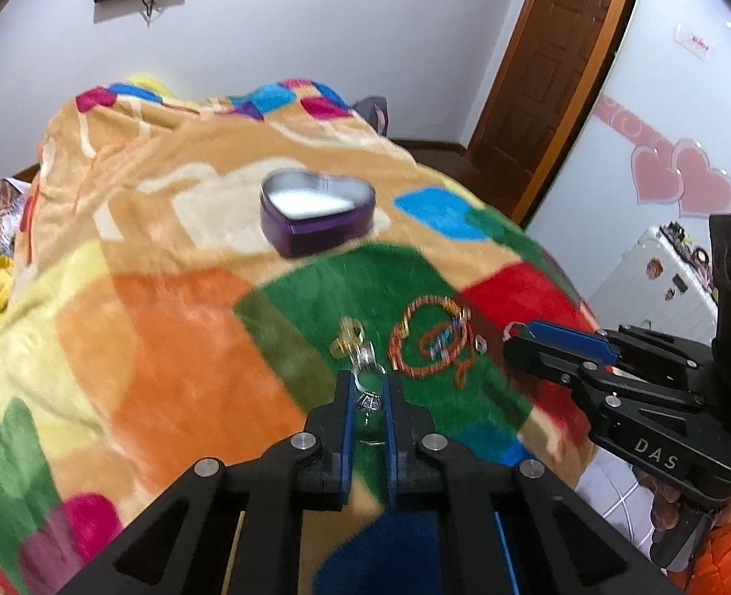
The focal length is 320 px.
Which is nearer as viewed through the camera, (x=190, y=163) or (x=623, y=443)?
(x=623, y=443)

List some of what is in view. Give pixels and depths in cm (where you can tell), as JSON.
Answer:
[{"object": "open purple heart-shaped tin", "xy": [317, 213], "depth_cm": 21.8}, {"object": "colourful patchwork blanket", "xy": [140, 330], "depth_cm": 12.9}, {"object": "small silver earring", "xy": [370, 403]}, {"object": "white cabinet", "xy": [652, 289]}, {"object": "door", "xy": [539, 74], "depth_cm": 131.8}]

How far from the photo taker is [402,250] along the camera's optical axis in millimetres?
243

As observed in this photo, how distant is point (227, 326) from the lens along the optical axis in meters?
0.159

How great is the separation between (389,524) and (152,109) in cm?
68.5

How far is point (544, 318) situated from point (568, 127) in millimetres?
1049

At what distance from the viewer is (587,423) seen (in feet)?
0.593

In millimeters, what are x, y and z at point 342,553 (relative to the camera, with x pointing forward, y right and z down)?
(97, -10, 105)

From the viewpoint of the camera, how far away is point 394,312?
0.210 meters

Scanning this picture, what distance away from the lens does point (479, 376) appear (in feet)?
0.607

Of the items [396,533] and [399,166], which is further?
[399,166]

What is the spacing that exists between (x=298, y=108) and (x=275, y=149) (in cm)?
42.5

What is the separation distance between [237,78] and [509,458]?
158.0cm

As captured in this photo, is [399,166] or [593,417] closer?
[593,417]

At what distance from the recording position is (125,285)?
15.4 centimetres

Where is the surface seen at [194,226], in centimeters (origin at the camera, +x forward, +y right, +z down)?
(23.6, -14.6, -6.1)

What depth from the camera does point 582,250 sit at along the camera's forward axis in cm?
97.9

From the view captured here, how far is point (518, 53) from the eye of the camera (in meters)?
1.365
